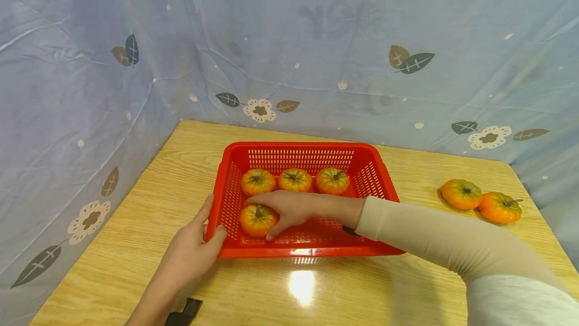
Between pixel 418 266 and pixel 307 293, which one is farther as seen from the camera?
pixel 418 266

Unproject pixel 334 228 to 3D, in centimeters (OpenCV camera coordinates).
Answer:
(10.1, 16.0, 46.8)

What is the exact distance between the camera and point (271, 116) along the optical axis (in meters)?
0.611

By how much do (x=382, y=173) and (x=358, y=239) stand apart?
0.166 metres

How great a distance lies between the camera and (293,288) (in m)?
0.392

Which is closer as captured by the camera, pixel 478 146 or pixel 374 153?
pixel 374 153

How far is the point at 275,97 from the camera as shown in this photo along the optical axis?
0.552 metres

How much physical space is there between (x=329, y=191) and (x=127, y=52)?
1.710 ft

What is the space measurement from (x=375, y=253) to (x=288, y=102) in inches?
17.39

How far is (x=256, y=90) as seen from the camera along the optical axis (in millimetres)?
542

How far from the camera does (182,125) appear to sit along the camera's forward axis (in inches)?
25.83

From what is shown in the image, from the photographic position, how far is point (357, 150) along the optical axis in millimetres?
497

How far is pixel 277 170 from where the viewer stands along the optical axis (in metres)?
0.527

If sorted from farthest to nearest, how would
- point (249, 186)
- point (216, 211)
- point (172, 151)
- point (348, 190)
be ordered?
1. point (172, 151)
2. point (348, 190)
3. point (249, 186)
4. point (216, 211)

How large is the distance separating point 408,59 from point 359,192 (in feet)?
1.082

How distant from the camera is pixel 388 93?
1.647 feet

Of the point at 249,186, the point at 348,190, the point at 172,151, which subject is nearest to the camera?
the point at 249,186

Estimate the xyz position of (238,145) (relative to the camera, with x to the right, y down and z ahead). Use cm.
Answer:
(-11.1, -4.5, 46.9)

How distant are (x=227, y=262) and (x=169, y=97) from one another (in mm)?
481

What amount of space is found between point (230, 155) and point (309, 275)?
30.9 centimetres

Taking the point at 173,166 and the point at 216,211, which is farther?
the point at 173,166

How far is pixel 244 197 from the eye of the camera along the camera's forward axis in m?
0.481

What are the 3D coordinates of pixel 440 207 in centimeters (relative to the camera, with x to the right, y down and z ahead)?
(37.3, 11.9, 51.8)
